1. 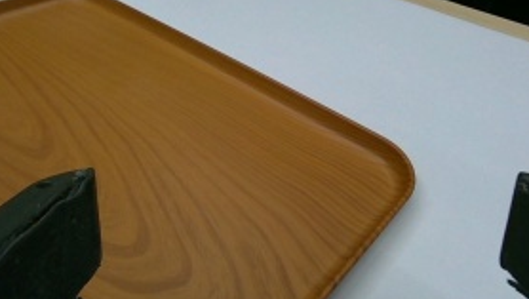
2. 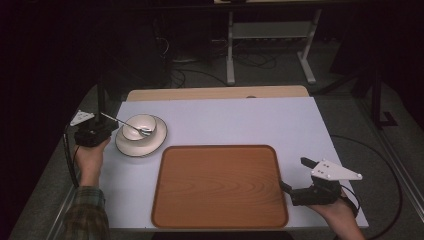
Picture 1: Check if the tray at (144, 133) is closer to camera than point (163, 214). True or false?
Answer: False
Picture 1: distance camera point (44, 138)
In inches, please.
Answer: About 9.7in
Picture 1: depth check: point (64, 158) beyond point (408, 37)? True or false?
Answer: False
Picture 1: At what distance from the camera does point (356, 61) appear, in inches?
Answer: About 12.8in
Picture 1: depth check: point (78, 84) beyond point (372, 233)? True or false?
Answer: True
